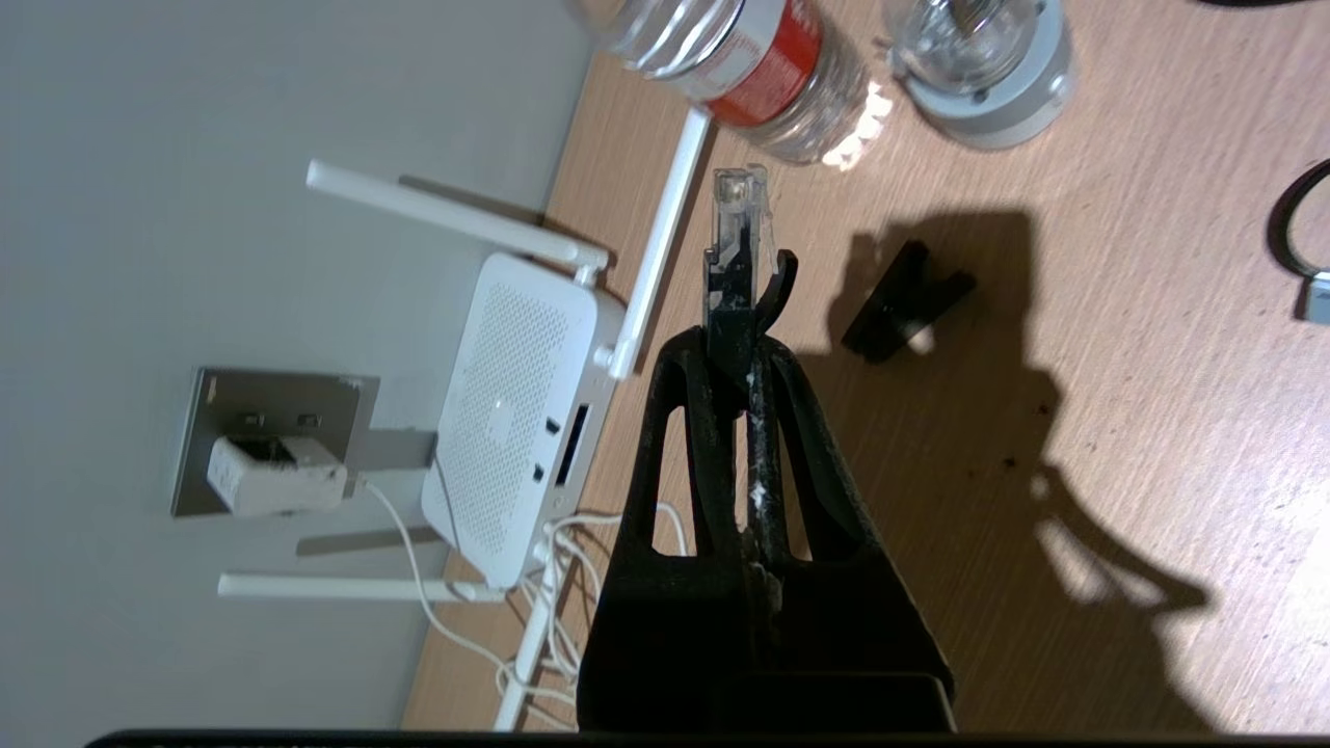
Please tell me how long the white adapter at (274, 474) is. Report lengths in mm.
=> Around 75 millimetres long.
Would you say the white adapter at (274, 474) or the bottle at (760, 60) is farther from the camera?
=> Looks like the white adapter.
